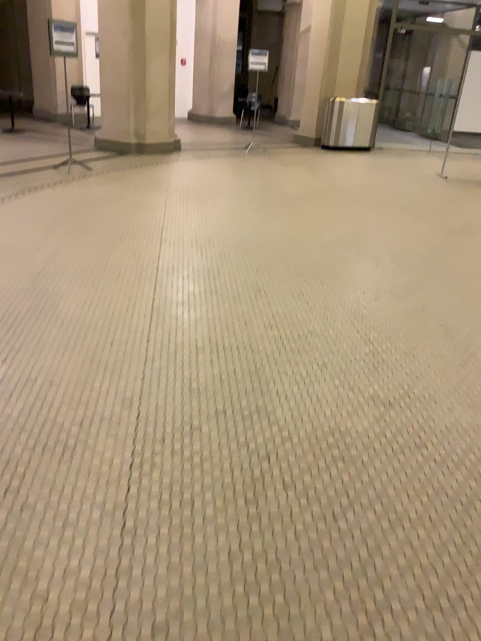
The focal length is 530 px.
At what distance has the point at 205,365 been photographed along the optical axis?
2.86m

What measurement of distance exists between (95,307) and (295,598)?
2.32 m

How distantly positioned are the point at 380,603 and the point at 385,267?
3320 millimetres

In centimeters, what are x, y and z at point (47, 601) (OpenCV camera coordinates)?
(-56, 85, 157)

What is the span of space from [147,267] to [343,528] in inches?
110

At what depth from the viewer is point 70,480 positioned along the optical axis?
201 centimetres

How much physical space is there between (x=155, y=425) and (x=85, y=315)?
4.10 ft

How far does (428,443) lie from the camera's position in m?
2.37

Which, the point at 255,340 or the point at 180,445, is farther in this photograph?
the point at 255,340

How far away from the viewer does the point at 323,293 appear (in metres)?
3.96

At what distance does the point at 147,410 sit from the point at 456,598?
1427 mm

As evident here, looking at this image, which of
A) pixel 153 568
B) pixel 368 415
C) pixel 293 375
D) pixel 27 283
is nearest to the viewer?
pixel 153 568

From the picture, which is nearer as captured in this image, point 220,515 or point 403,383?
point 220,515

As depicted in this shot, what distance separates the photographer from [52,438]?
224 centimetres

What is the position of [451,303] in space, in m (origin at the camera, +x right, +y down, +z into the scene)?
(1.58, -0.08, 3.97)

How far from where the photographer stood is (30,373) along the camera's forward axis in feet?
8.84

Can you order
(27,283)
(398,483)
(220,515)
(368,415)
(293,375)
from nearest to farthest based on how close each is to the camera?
(220,515)
(398,483)
(368,415)
(293,375)
(27,283)

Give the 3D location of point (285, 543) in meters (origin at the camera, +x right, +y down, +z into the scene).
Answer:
(0.16, 0.78, 1.81)

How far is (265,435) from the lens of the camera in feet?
7.70

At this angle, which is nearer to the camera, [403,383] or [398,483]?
[398,483]

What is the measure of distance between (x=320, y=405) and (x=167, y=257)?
7.45 ft

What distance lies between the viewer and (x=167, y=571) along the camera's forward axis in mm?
1684

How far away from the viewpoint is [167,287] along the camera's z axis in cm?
384
